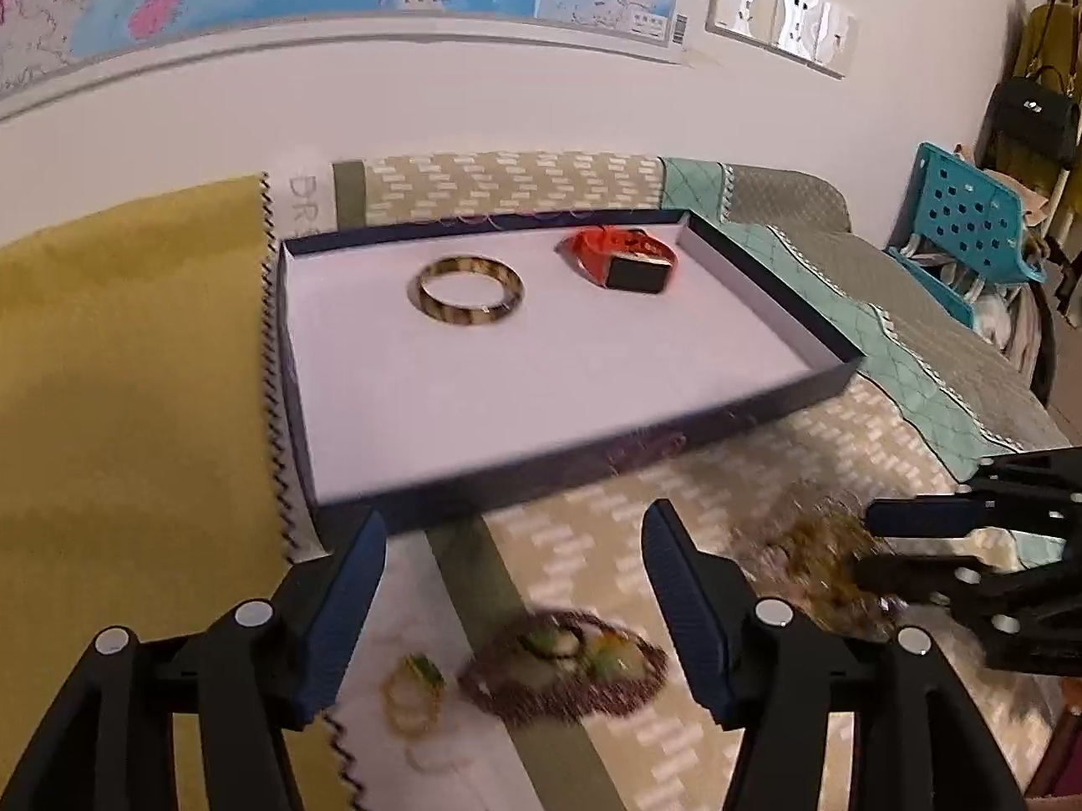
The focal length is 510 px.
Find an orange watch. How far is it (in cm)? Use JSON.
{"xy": [622, 259], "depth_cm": 30.2}
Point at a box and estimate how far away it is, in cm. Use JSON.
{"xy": [427, 421], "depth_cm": 21.8}
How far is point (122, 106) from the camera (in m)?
0.23
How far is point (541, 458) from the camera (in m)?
0.18
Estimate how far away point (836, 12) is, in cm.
38.5
